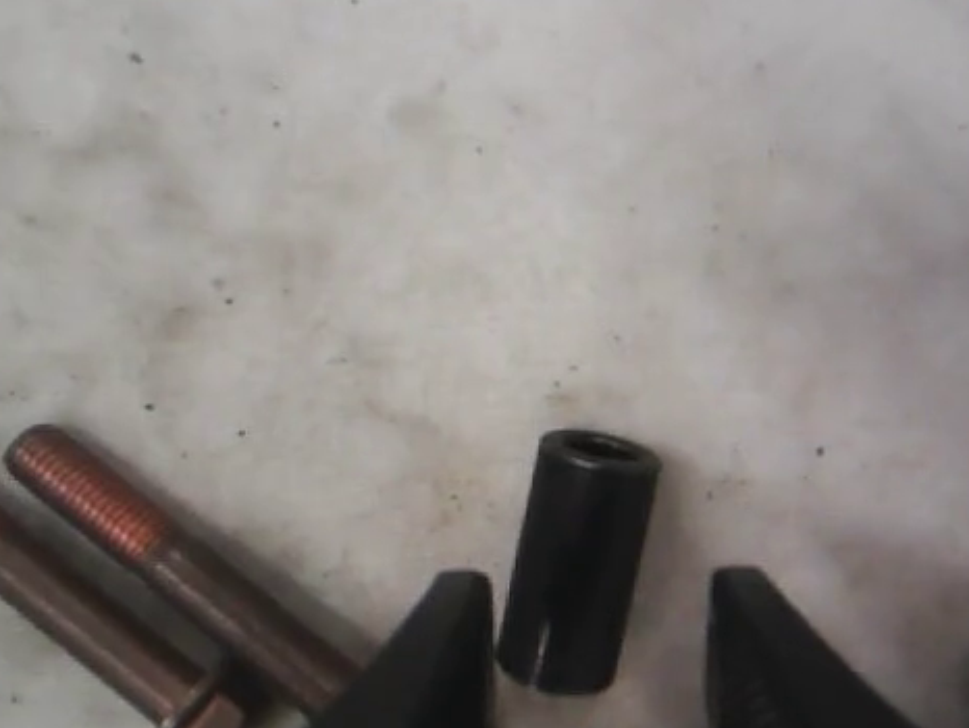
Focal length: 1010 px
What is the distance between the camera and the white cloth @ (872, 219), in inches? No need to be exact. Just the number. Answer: 6
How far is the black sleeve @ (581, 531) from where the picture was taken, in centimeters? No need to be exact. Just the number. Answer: 14
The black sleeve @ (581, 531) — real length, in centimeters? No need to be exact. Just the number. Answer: 4
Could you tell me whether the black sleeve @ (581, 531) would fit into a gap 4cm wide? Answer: yes
